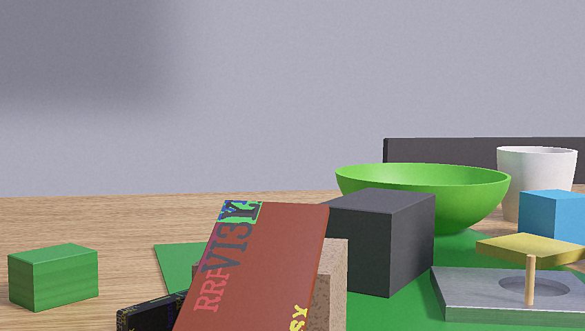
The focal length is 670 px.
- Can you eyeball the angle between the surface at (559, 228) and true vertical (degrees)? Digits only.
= 0
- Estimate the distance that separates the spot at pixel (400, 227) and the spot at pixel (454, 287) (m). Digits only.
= 0.045
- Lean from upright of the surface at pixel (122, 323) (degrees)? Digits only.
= 0
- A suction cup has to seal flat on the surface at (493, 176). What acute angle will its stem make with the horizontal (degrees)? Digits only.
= 12
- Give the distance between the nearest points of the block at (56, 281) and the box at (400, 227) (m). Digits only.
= 0.126
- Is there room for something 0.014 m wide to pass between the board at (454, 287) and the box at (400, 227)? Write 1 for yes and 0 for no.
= 0
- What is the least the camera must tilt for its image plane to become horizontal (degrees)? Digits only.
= 83
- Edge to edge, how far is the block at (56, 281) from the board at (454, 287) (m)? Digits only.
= 0.194
